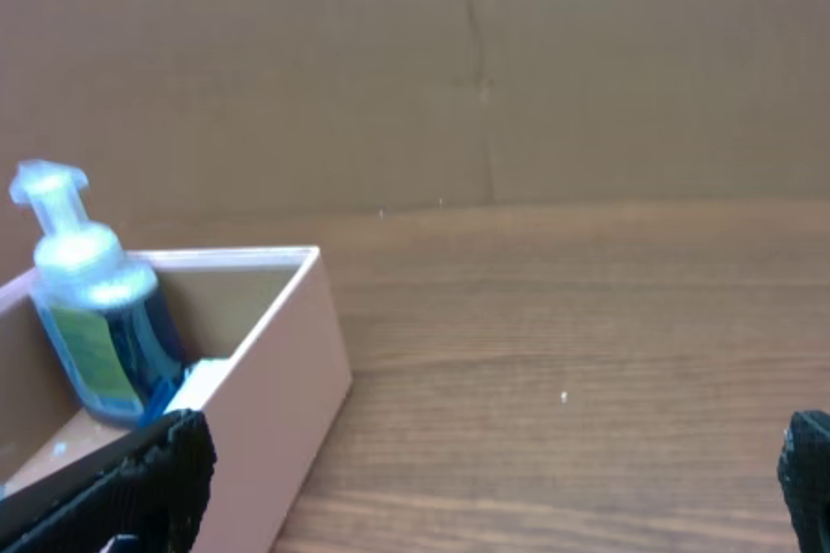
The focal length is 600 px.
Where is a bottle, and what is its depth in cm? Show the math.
Position in the image: (97, 294)
Edge pixels: (40, 313), (147, 263)
Span in pixels = √((147 − 40)² + (313 − 263)²) = 118 px
Actual span ≈ 6.5 cm
Depth = focal length × actual span / span in pixels = 600 × 6.5 / 118 = 33.1 cm
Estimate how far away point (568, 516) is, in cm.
29.4
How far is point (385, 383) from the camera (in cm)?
40.0
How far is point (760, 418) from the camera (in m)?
0.337
